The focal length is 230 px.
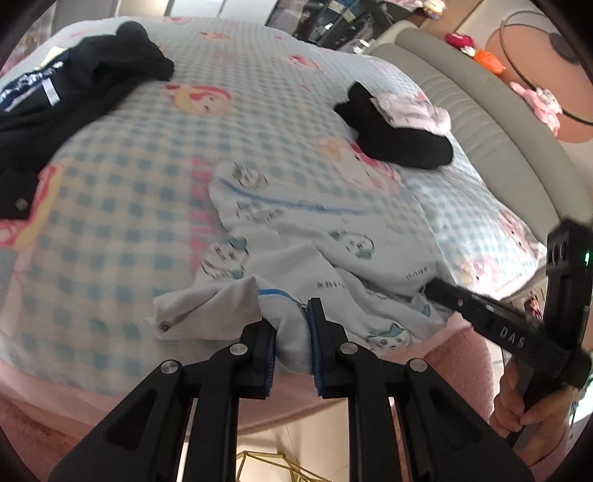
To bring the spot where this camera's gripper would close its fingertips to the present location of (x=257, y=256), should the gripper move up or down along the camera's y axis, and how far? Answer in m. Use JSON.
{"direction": "up", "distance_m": 0.027}

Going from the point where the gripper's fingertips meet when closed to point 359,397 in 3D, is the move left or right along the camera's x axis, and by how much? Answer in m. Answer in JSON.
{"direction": "right", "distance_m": 0.020}

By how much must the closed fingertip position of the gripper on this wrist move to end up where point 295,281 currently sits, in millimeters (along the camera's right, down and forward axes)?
(3, -10, 24)

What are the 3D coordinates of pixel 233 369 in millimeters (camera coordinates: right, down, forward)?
(-19, 41, 66)

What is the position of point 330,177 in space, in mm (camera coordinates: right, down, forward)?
(58, -100, 317)

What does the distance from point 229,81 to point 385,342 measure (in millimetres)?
500

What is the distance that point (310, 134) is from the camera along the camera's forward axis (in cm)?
36.5

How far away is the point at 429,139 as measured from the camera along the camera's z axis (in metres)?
0.434

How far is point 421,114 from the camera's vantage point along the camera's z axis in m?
0.434

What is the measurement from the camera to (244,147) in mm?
266

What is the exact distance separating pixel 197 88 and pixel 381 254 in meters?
0.398

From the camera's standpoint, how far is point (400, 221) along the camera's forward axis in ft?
1.089

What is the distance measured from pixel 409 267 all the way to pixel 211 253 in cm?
16.5

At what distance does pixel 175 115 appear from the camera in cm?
25.3

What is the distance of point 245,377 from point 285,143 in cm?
31.4

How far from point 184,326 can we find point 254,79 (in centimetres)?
51.5

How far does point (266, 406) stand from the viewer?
152mm

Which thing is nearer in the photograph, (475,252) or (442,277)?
(442,277)

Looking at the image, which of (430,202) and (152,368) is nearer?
(152,368)

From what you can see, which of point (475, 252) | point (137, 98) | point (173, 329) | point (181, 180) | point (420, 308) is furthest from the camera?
point (475, 252)

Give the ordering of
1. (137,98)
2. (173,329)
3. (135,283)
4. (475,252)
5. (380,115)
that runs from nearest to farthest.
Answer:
(173,329), (135,283), (137,98), (475,252), (380,115)

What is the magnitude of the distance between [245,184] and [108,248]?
0.490ft

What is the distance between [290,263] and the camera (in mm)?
157

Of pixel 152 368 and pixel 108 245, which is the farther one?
pixel 108 245

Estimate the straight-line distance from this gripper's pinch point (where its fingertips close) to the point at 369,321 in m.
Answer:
0.068

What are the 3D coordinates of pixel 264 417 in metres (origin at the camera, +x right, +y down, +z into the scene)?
(-0.022, 0.144, 0.151)

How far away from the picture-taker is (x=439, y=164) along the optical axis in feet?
1.590
